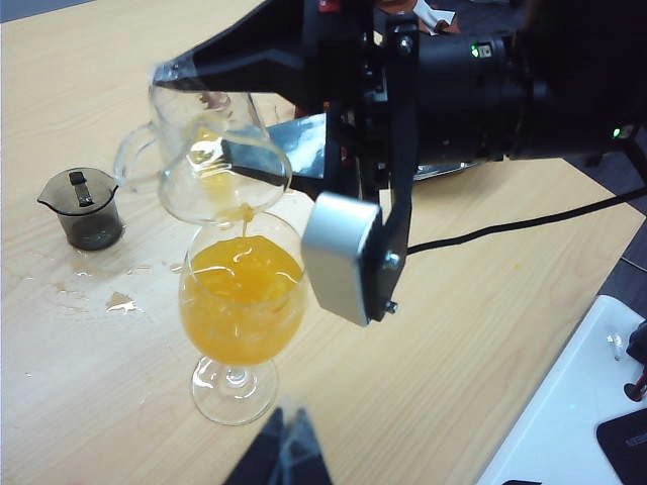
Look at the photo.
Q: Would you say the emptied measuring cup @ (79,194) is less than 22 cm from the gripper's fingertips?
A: no
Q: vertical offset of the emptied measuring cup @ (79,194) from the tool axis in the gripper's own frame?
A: down by 9.6 cm
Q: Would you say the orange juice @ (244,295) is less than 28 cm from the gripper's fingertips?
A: yes
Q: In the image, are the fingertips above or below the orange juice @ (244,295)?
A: below
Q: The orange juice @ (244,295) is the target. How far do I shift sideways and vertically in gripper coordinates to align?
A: left by 4.4 cm and down by 7.7 cm
